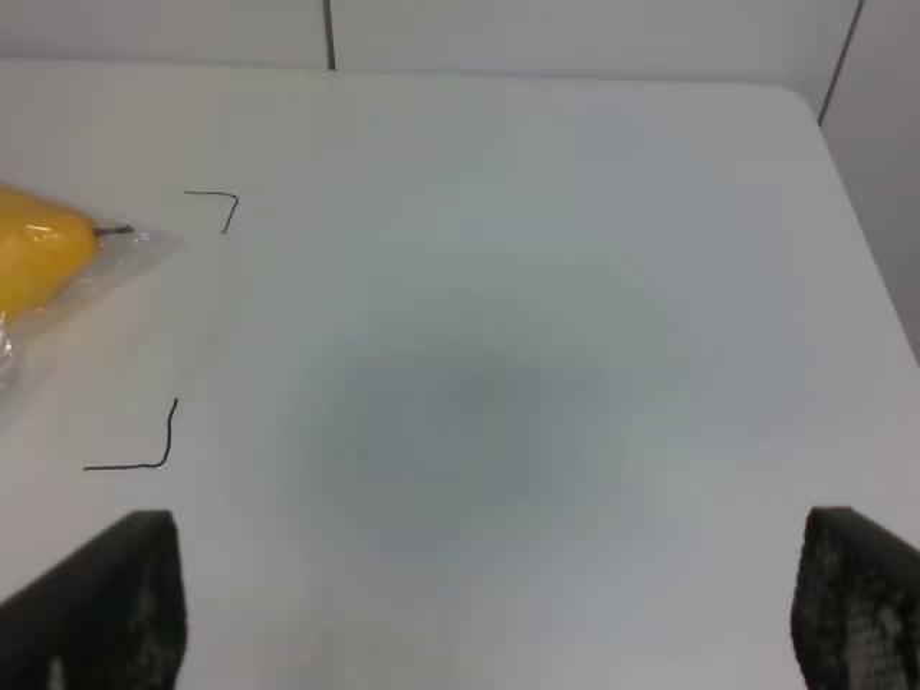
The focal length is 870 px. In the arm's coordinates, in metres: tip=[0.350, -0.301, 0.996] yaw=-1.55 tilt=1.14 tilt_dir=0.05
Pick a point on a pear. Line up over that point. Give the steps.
Pear: pixel (36, 252)
Where the gripper would land: below the image
Gap right in the image ≈ -0.231 m
Gap up in the image ≈ 0.305 m
Image right, in the arm's axes = (cos(yaw), sin(yaw)) = (cos(-1.55), sin(-1.55)) = (0.021, -1.000)
Image up, in the arm's axes = (-sin(yaw), cos(yaw)) = (1.000, 0.021)
Move = gap right × image right + gap up × image up = -0.231 × (0.021, -1.000) + 0.305 × (1.000, 0.021) = (0.300, 0.237) m
Goal = tip + move = (0.350, -0.301) + (0.300, 0.237) = (0.650, -0.064) m
Distance to move = √(0.300² + 0.237²) = 0.382 m
Lined up already (within 0.02 m)? 0.382 ≥ 0.02, so no
